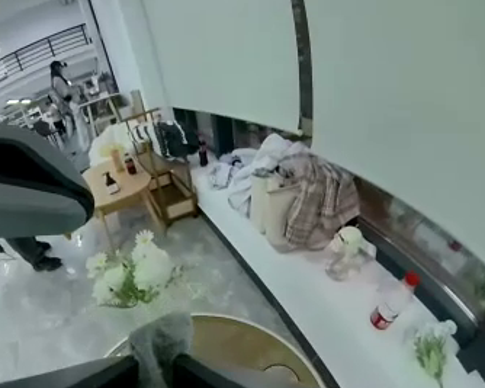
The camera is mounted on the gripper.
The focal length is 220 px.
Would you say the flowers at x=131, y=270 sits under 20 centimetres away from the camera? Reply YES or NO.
NO
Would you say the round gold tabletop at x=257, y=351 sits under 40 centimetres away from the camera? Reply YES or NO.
NO
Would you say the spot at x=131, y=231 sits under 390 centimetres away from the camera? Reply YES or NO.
YES
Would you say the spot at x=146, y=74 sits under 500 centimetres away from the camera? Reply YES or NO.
YES
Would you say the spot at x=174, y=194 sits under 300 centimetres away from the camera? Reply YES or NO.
YES
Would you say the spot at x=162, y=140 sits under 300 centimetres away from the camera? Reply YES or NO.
YES
